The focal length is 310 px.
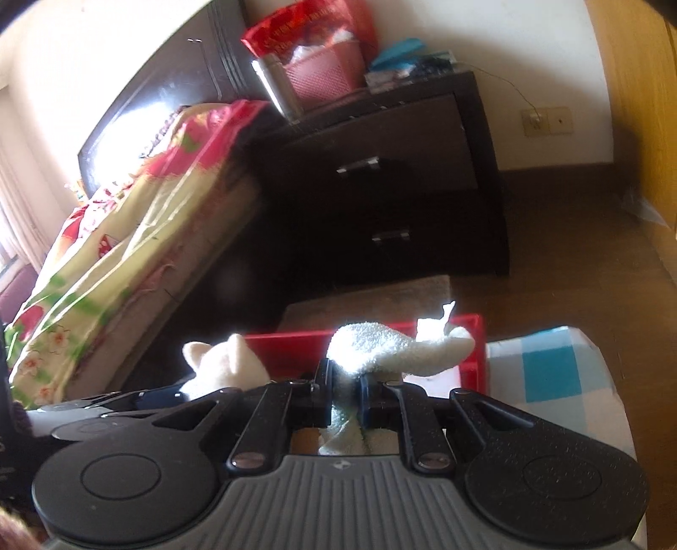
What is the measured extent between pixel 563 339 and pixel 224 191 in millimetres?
686

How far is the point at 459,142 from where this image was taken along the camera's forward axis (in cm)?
51.0

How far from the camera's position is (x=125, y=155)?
1169 millimetres

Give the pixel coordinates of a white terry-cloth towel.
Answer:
(394, 347)

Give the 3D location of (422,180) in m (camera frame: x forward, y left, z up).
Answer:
(0.598, -0.165, 0.230)

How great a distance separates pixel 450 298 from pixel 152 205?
63.5 cm

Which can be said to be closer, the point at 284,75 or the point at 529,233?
the point at 284,75

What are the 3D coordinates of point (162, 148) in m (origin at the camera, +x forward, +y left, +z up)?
(0.843, 0.592, 0.482)

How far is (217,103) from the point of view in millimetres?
856

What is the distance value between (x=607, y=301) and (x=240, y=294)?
0.83m

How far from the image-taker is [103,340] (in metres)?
0.39

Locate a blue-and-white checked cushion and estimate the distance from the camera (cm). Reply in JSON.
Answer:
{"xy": [546, 372], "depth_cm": 24.3}

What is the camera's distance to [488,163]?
525mm

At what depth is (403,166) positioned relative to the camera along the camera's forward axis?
1.926 ft

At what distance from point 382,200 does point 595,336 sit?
1.788ft

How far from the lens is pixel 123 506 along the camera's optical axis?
0.04m

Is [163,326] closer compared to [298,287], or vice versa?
[163,326]

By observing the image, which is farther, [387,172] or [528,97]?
[528,97]

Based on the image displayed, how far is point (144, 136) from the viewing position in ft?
3.47
